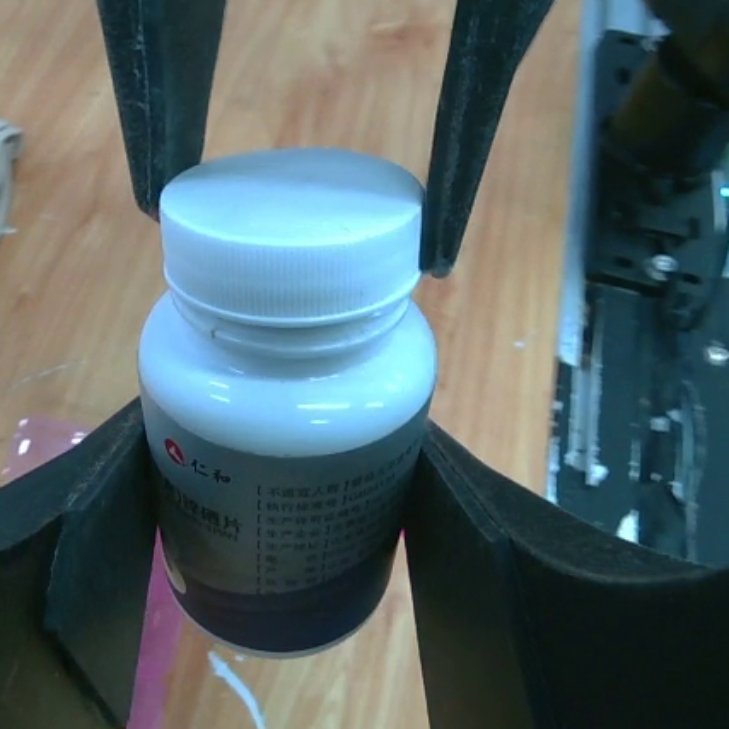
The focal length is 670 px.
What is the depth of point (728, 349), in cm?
33.3
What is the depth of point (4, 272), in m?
0.331
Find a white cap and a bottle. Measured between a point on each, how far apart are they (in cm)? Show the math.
White cap: at (297, 236), depth ≈ 8.6 cm
Bottle: at (285, 359), depth ≈ 9.4 cm
Gap across the image ≈ 1.6 cm
Depth gap = 9.4 - 8.6 = 0.8 cm
Total distance = √(gap across the image² + depth gap²) = √(1.6² + 0.8²) = 1.8 cm
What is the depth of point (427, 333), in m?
0.111
